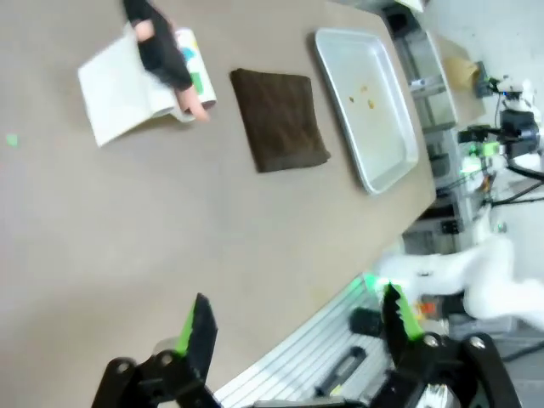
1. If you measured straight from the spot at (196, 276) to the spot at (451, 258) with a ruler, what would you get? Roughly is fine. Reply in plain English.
roughly 73 cm
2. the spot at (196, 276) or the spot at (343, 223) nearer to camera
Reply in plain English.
The nearer one is the spot at (196, 276).
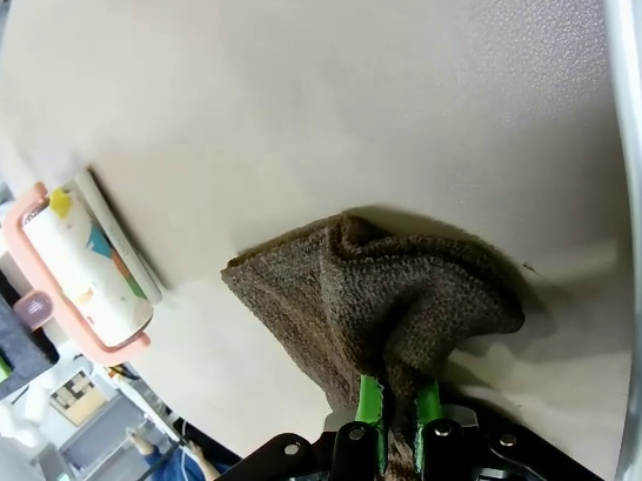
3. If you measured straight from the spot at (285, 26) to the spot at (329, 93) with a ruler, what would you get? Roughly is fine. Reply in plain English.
roughly 2 cm
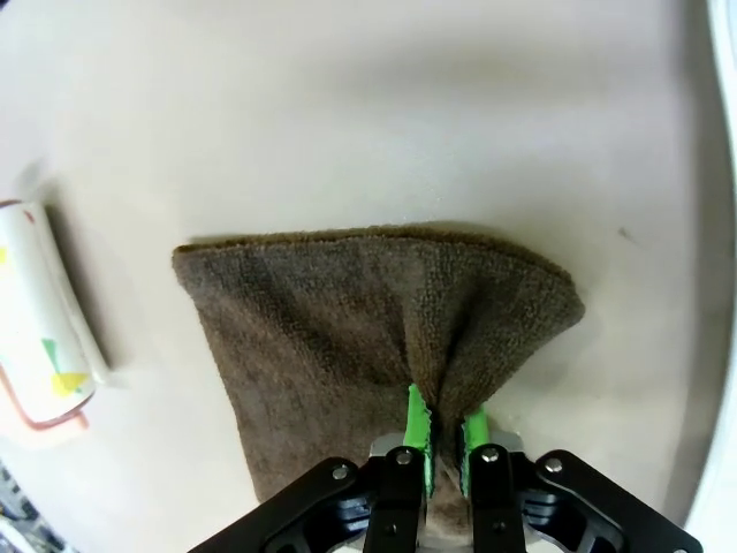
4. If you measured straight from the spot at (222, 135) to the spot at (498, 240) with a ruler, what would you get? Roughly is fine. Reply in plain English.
roughly 10 cm
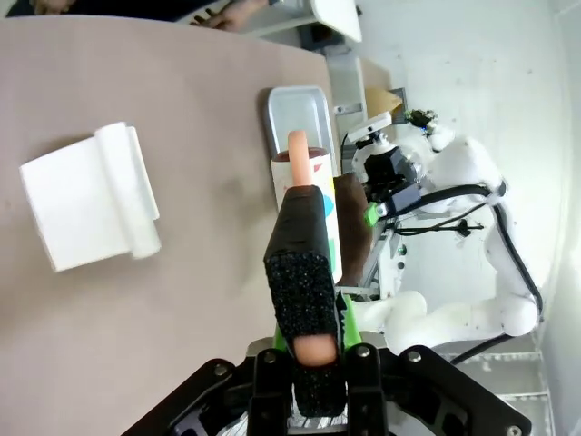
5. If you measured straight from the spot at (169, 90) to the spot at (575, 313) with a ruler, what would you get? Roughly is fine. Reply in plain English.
roughly 403 cm
